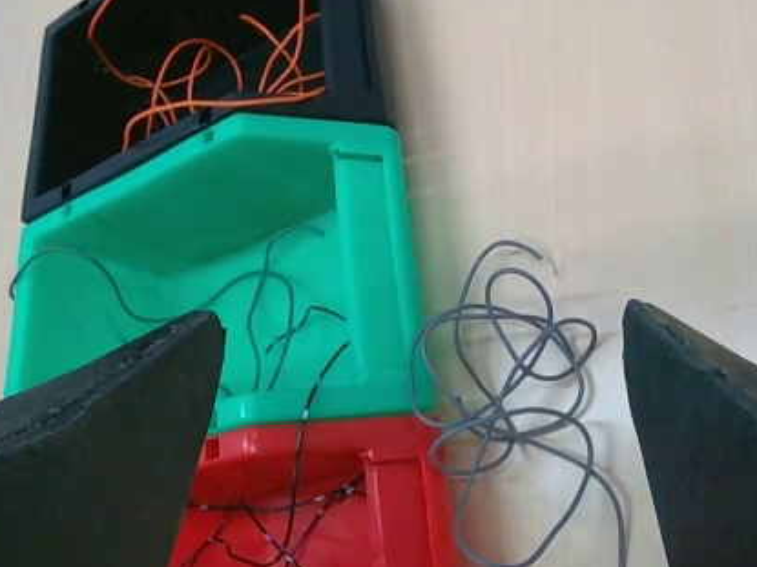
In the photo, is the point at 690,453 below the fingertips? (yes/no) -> Yes
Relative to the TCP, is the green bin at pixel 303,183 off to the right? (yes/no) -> No
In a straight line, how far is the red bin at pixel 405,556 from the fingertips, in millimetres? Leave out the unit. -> 122
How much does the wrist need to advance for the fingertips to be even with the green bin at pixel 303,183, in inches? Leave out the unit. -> 5.4
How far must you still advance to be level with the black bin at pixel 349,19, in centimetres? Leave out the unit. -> 20.1
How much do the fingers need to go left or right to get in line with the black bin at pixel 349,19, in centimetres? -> left: 3.7
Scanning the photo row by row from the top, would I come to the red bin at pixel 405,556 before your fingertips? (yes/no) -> No
